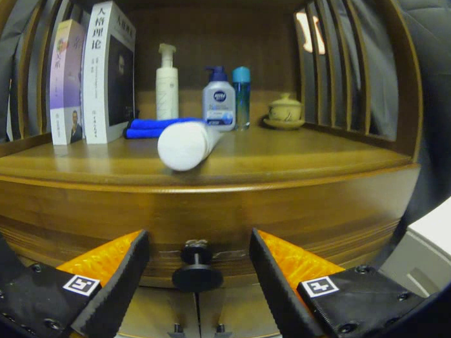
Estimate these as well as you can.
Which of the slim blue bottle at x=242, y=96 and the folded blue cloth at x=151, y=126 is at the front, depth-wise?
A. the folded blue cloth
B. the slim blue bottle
A. the folded blue cloth
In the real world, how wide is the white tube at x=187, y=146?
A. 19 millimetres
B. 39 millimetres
B. 39 millimetres
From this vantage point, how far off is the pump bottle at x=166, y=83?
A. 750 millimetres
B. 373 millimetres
B. 373 millimetres
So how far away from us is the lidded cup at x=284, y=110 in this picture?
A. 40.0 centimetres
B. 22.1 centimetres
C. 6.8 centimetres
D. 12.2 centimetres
A. 40.0 centimetres
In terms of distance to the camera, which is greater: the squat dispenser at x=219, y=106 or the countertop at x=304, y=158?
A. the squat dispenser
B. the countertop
A. the squat dispenser
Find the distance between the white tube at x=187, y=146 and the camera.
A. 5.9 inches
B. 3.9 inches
A. 5.9 inches
